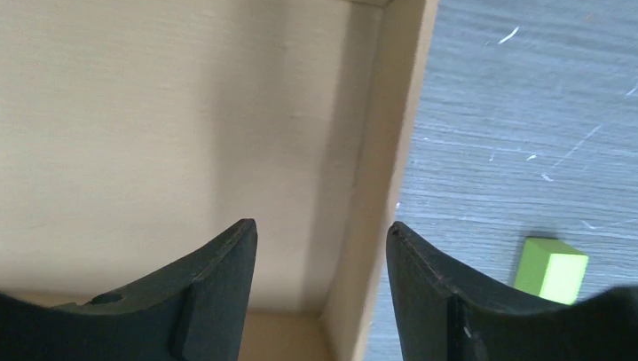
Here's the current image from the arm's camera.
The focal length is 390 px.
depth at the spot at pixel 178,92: 199 mm.
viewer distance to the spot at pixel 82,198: 206 mm.
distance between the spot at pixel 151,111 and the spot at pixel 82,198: 61 mm.
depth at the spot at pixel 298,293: 231 mm.
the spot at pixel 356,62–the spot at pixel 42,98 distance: 160 mm.
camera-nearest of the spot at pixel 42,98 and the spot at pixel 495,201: The spot at pixel 42,98.
